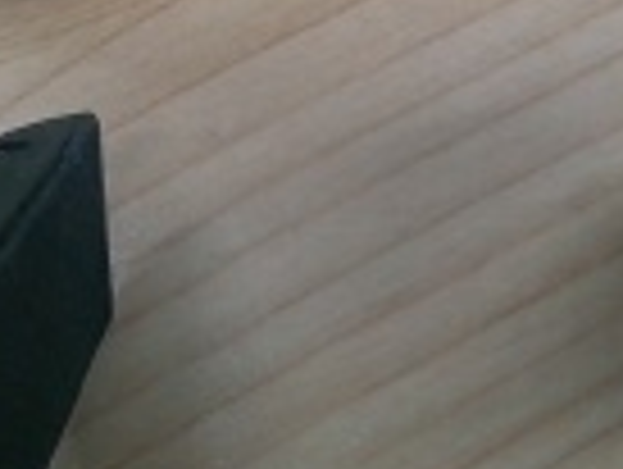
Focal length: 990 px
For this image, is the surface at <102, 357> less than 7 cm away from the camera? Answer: No.
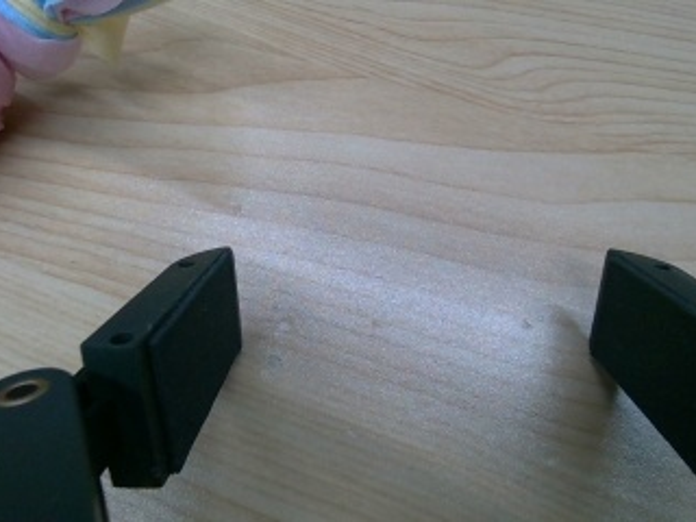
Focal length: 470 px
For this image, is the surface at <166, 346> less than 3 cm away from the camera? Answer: No.
